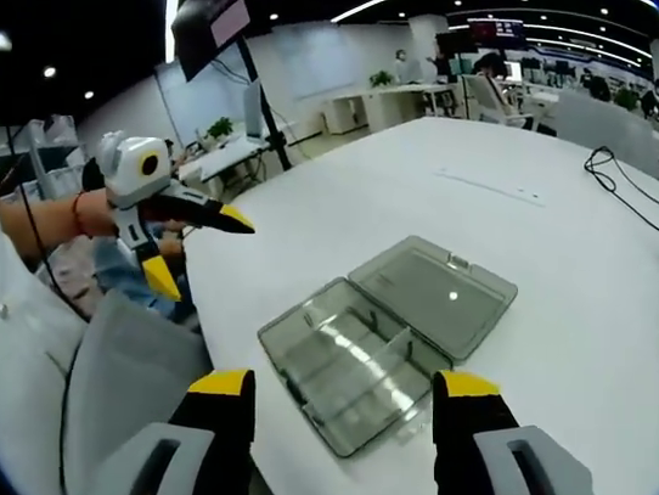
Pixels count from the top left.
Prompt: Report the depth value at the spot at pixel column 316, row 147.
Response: 166.8 inches

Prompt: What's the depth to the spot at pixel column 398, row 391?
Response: 8.0 inches

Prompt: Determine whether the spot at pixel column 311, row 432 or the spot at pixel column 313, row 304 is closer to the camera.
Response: the spot at pixel column 311, row 432

